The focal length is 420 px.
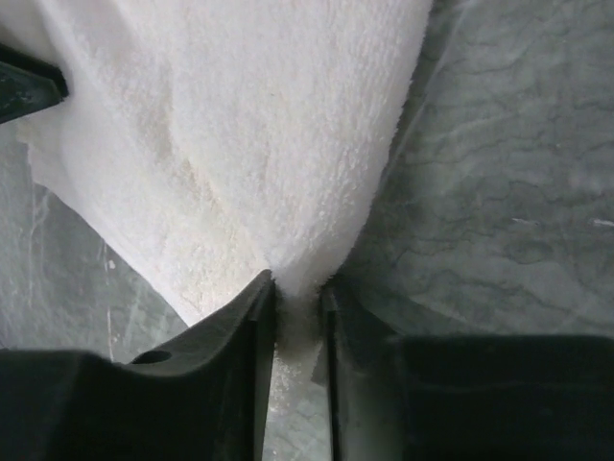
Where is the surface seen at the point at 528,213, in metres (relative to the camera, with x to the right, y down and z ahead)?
(0.057, -0.004, 0.106)

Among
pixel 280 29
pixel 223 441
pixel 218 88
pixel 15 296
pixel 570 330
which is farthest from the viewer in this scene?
pixel 15 296

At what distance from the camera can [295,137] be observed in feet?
0.449

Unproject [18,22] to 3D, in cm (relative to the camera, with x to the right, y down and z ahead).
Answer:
(-16.3, -11.7, 23.6)

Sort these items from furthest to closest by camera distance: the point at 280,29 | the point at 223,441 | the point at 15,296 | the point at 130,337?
1. the point at 15,296
2. the point at 130,337
3. the point at 280,29
4. the point at 223,441

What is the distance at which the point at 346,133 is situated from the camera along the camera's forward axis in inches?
4.91

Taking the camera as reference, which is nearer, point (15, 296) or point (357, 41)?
point (357, 41)

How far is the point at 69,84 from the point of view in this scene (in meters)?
0.235

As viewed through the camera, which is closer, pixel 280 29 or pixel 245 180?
pixel 280 29

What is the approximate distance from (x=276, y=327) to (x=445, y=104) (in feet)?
0.305

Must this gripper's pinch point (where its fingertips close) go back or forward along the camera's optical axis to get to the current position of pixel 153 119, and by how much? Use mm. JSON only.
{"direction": "forward", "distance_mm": 33}

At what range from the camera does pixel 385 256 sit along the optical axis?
0.138 meters

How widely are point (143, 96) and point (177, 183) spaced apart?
0.135 ft

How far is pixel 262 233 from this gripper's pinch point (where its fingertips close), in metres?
0.023

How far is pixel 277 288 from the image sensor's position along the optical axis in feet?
0.476

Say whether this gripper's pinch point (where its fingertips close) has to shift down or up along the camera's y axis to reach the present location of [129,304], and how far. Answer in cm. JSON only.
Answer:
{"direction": "down", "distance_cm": 3.1}

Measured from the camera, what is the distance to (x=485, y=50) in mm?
105

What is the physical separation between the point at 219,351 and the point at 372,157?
75 mm

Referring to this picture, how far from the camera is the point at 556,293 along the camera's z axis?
4.11 inches

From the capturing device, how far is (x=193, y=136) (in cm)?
16.9

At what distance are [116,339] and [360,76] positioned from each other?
0.272 m

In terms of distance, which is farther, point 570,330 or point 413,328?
point 413,328

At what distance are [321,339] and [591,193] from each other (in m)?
0.097

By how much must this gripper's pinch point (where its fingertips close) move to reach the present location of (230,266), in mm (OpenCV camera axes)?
(-29, -3, 23)

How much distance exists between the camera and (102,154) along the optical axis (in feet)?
0.742

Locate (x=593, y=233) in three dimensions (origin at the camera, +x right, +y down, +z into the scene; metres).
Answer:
(0.068, 0.001, 0.097)

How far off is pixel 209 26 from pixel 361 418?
145 mm
